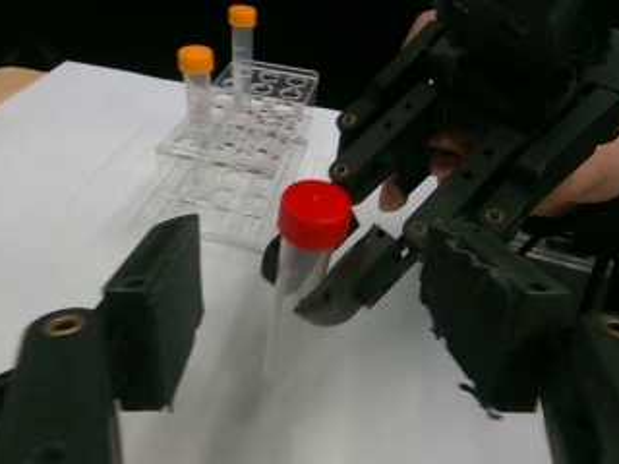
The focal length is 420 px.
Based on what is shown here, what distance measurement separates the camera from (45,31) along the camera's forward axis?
1.188 metres

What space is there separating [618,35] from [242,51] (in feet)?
0.875

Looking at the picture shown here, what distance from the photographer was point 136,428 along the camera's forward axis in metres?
0.205

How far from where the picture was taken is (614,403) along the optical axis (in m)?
0.054

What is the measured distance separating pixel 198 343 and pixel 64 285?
9.9cm

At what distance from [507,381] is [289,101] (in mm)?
299

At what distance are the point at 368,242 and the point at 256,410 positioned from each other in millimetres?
132

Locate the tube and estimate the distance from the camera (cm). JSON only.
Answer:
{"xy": [304, 281], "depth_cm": 13.5}

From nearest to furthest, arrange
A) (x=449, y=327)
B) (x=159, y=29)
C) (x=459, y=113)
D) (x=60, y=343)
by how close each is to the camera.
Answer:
(x=60, y=343) → (x=449, y=327) → (x=459, y=113) → (x=159, y=29)

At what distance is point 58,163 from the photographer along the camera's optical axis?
34.7 cm

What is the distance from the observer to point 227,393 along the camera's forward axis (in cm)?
22.6

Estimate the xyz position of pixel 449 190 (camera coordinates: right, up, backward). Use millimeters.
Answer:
(45, 14, -141)

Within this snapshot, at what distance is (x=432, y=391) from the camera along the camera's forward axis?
0.246 m

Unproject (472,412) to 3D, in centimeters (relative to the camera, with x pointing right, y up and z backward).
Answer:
(9.0, -10.1, -24.0)

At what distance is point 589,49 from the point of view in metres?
0.138

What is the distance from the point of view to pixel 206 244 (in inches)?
11.99

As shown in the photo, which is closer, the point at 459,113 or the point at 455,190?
the point at 455,190

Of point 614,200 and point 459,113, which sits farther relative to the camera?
point 614,200
